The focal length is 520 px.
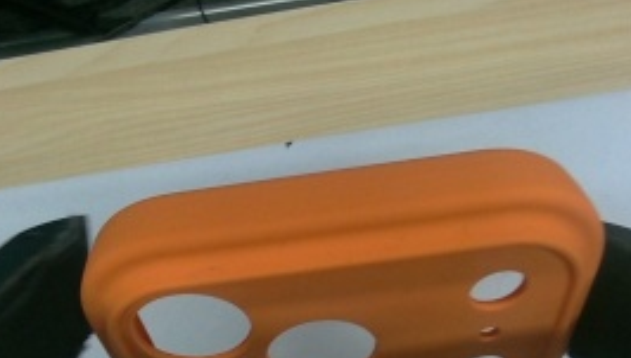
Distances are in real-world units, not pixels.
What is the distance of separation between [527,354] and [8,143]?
0.937ft

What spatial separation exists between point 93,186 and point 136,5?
1081mm

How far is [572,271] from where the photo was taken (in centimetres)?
6.9

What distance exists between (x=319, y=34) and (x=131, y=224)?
0.246 meters

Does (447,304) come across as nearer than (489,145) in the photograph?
Yes

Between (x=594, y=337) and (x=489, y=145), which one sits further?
(x=489, y=145)

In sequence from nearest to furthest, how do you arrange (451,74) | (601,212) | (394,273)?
1. (394,273)
2. (601,212)
3. (451,74)

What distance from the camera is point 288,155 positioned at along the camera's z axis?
0.778ft

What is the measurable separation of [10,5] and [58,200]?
102.7 cm

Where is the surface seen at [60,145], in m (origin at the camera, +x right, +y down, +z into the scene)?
(-0.139, -0.018, 0.272)

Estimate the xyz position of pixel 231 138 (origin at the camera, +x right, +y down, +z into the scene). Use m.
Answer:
(-0.044, -0.021, 0.269)

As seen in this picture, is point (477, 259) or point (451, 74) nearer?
point (477, 259)

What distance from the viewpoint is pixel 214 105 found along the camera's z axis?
0.279m

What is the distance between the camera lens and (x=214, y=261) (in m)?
0.063

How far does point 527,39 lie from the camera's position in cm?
28.4

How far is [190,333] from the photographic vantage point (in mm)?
206

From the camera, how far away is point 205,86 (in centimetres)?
28.4

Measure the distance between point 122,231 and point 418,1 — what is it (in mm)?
271

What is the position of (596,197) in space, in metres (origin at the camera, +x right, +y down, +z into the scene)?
(0.115, 0.008, 0.219)

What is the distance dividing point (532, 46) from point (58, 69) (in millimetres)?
265

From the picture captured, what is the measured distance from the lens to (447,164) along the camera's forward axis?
2.73 inches

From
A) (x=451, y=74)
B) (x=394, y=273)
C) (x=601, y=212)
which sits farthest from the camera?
(x=451, y=74)

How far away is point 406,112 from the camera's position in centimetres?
26.9
